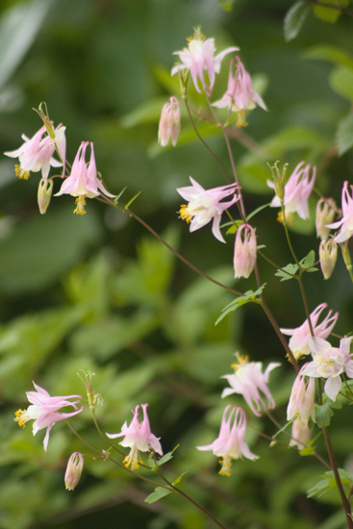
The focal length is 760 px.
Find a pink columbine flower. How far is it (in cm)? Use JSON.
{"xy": [83, 180], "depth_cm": 38.8}
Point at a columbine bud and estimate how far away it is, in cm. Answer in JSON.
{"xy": [244, 251], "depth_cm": 37.8}
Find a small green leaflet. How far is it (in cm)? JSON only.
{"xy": [241, 301], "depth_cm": 38.7}
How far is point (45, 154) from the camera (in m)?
0.40
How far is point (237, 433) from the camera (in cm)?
42.4
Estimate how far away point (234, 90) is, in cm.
42.0
